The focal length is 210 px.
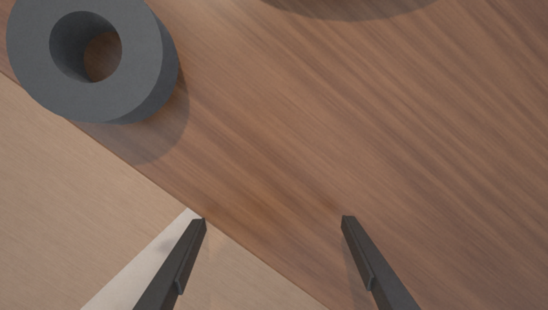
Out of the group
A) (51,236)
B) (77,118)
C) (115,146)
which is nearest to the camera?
(77,118)

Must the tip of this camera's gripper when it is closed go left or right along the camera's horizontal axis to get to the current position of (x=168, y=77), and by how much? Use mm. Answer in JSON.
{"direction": "left", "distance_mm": 54}

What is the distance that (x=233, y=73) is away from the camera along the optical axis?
4.74 inches

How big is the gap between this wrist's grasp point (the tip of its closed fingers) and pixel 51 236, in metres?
1.101

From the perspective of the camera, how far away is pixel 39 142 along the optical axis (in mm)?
761

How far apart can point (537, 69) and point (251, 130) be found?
0.591 feet

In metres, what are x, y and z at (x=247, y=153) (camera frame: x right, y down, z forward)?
(-0.015, -0.001, 0.125)

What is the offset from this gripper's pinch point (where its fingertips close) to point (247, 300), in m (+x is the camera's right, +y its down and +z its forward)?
(-0.108, 0.552, 0.740)

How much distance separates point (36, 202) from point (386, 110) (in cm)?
115.9

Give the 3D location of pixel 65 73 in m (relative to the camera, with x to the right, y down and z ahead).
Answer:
(-0.098, -0.038, 0.100)

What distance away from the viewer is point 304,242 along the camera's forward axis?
0.131 metres

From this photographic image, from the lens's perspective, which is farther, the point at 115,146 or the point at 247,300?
the point at 247,300

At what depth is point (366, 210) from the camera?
0.433ft

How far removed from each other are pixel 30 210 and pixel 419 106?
120.0 centimetres

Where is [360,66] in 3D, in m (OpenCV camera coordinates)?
(0.051, -0.052, 0.124)

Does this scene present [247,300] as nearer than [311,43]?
No

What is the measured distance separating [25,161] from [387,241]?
1.153 meters

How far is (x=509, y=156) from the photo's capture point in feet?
0.442

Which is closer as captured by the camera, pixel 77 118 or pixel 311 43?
pixel 77 118

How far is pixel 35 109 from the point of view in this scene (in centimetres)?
75.1

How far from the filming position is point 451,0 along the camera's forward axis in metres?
0.124

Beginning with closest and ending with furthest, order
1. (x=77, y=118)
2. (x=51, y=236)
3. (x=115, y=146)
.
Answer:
(x=77, y=118) → (x=115, y=146) → (x=51, y=236)

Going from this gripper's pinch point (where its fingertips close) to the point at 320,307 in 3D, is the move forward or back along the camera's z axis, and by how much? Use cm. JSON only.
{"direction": "forward", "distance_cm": 76.2}

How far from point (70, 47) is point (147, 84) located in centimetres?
4.8

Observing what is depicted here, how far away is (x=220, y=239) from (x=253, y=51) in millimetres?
835

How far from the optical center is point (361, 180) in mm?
130

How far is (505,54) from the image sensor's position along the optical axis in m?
0.129
